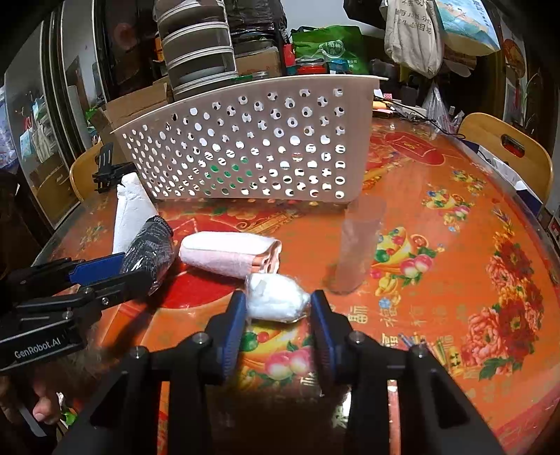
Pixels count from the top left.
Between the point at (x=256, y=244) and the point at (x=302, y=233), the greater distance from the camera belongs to the point at (x=302, y=233).
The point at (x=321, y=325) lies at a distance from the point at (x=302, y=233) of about 106 mm.
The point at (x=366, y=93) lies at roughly 114 mm from the camera.
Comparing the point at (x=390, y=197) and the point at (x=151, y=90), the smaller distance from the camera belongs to the point at (x=390, y=197).
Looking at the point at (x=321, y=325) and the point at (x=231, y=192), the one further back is the point at (x=231, y=192).
